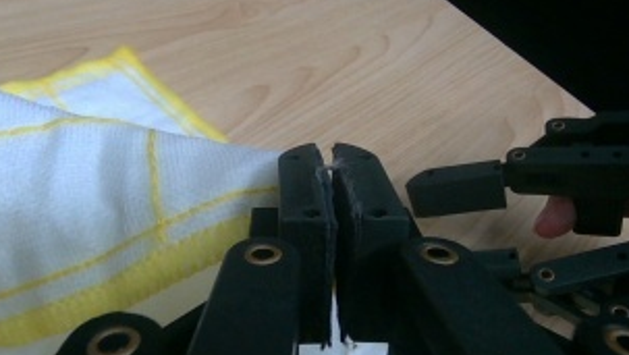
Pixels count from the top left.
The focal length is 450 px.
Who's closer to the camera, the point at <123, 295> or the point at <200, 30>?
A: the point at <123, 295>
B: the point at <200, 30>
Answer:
A: the point at <123, 295>
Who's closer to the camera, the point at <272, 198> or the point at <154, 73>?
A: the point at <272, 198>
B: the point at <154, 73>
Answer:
A: the point at <272, 198>
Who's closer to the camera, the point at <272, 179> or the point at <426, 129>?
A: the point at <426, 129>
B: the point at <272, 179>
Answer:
B: the point at <272, 179>
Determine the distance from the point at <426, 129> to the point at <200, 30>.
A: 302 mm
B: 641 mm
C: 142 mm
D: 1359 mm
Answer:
C: 142 mm
